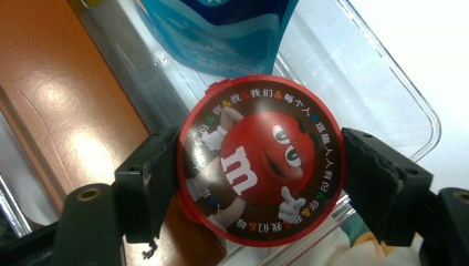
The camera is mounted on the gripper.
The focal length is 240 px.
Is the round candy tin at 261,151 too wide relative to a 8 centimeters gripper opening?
nope
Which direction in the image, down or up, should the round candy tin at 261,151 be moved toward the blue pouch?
up
